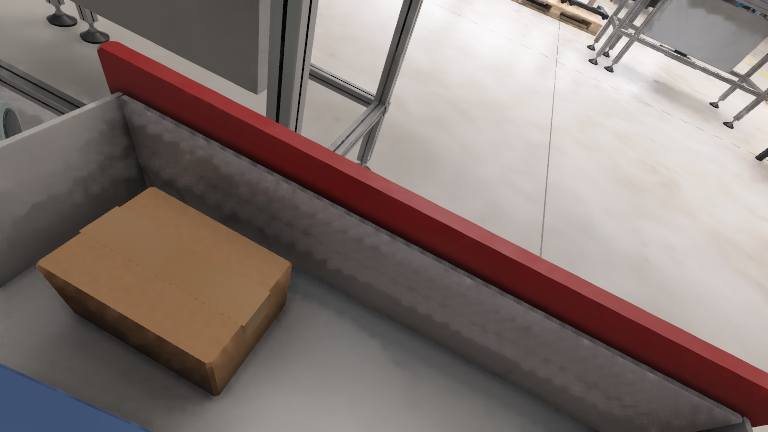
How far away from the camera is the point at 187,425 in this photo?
20.4cm

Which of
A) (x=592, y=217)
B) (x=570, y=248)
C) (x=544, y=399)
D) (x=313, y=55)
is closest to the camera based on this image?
(x=544, y=399)

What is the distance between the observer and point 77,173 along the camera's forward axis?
0.233 meters

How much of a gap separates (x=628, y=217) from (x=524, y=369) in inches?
86.26

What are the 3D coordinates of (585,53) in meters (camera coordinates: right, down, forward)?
(2.339, -1.886, 4.033)

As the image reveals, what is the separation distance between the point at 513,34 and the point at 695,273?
2.927 meters

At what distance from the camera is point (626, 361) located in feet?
0.697

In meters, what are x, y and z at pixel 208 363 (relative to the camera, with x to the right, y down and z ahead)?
(-0.088, 0.074, 0.175)

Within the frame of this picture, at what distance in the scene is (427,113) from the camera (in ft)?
6.969

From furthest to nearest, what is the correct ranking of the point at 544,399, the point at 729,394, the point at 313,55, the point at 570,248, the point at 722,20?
the point at 722,20
the point at 313,55
the point at 570,248
the point at 544,399
the point at 729,394

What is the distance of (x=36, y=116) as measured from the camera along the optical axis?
1.295m

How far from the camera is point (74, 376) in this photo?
0.670 feet

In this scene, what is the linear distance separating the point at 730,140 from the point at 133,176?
4.918m

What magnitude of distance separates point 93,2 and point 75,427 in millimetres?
1500

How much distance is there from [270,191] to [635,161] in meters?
3.003

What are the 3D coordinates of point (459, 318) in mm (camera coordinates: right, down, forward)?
(54, 73, 248)

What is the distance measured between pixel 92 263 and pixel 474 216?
5.110ft

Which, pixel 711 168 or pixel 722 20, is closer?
pixel 711 168

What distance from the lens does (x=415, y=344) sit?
277 millimetres

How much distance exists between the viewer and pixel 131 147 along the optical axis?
0.263m

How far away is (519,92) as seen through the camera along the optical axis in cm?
274.0

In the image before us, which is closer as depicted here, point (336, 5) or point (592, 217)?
point (592, 217)

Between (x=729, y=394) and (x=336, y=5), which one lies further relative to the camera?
(x=336, y=5)
